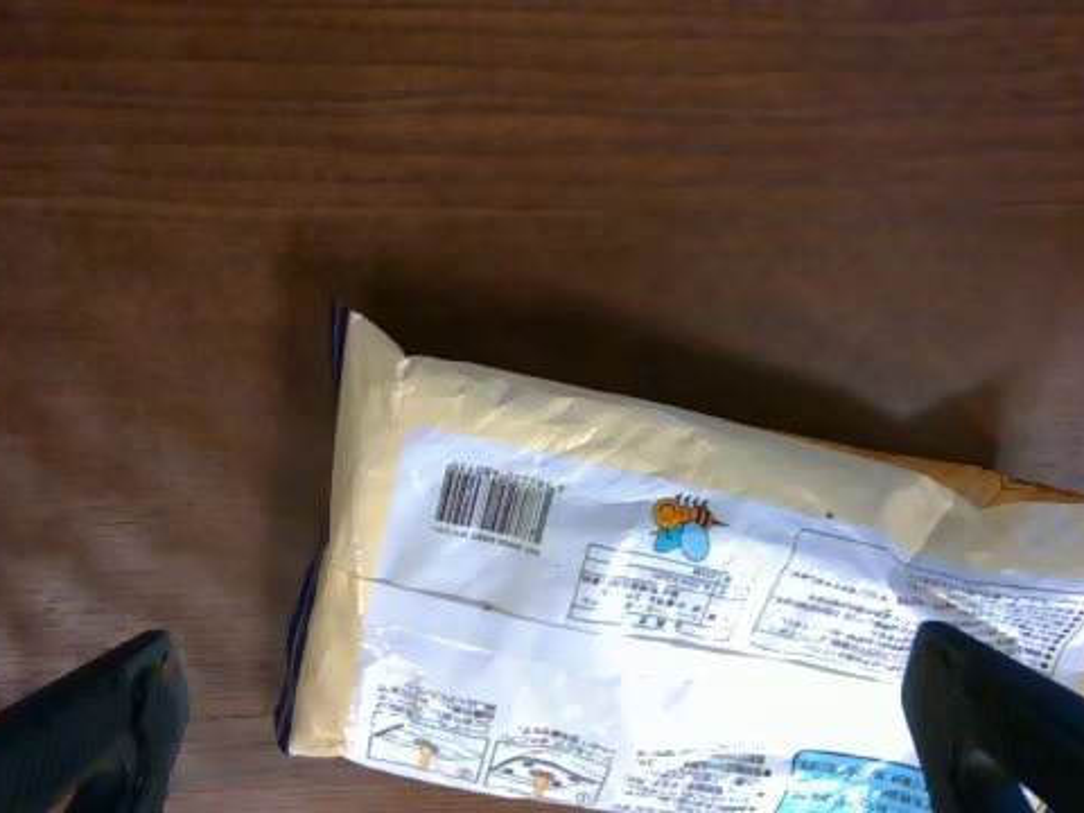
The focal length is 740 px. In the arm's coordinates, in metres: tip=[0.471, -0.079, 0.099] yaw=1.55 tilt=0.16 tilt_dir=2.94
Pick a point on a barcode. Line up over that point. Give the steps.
Barcode: at (491, 500)
Where the gripper would land: (539, 466)
Error right in the picture ≈ -0.011 m
Error up in the picture ≈ -0.007 m
Picture right, in the arm's axes = (cos(yaw), sin(yaw)) = (cos(1.55), sin(1.55)) = (0.021, 1.000)
Picture up, in the arm's axes = (-sin(yaw), cos(yaw)) = (-1.000, 0.021)
Move = error right × picture right + error up × picture up = -0.011 × (0.021, 1.000) + (-0.007) × (-1.000, 0.021) = (0.007, -0.011) m
Goal = tip + move = (0.471, -0.079) + (0.007, -0.011) = (0.478, -0.090) m
Distance to move = √(0.007² + (-0.011)²) = 0.013 m
Lined up before moving (within 0.02 m)? 0.013 < 0.02, so yes
